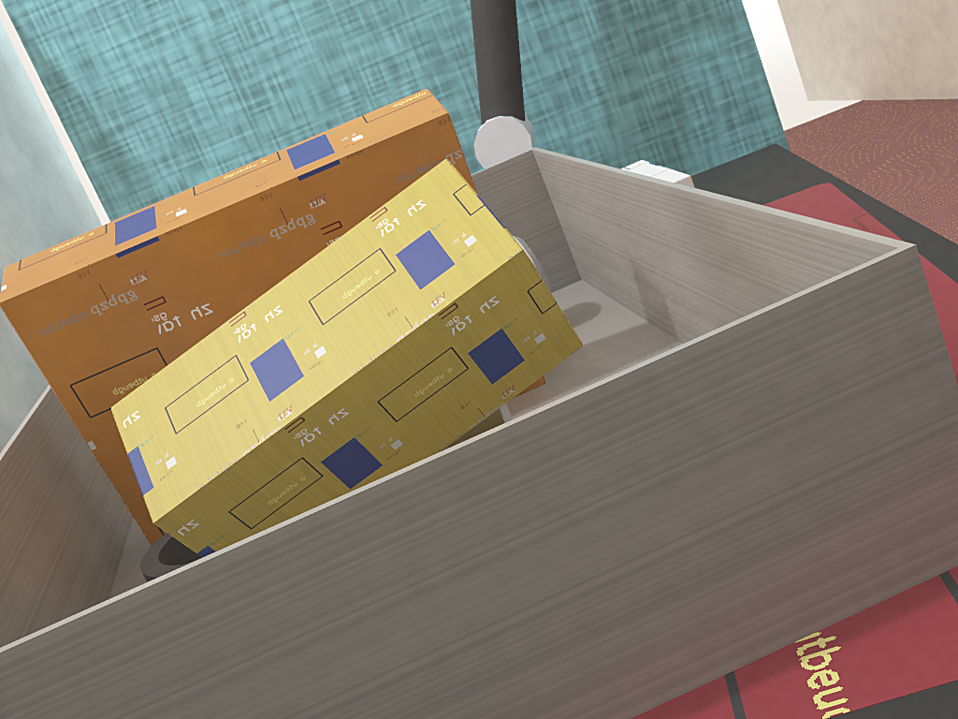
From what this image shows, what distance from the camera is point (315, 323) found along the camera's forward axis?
50.7 centimetres

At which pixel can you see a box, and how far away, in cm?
[345, 369], 48.6 cm

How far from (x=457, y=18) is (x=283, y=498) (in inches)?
31.36

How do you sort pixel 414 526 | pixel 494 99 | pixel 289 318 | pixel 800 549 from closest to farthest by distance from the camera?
pixel 414 526, pixel 800 549, pixel 289 318, pixel 494 99

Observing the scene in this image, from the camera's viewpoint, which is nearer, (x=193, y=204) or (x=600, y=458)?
(x=600, y=458)

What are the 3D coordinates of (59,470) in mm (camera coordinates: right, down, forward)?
(-263, 70, 755)

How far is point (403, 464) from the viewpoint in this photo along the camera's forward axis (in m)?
0.531

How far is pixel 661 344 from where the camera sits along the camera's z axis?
783 mm

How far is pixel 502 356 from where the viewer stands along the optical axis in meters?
0.516

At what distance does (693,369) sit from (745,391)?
0.021m

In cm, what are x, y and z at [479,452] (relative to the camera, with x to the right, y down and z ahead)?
(0.0, 3.1, 39.8)

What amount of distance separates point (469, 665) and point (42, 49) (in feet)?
3.271

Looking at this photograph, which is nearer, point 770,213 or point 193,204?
point 770,213

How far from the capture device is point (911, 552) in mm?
435

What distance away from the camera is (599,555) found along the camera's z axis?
414mm

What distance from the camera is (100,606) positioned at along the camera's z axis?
1.278 ft

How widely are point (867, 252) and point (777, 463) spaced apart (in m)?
0.086

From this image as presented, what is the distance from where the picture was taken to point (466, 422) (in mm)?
532
